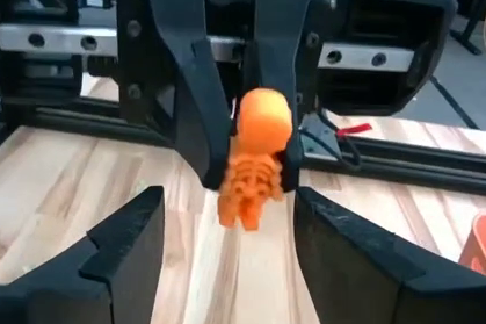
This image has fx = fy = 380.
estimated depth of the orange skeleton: 8.4 centimetres.
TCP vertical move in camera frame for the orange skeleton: Up.
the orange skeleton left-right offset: Right: 0.1 centimetres.
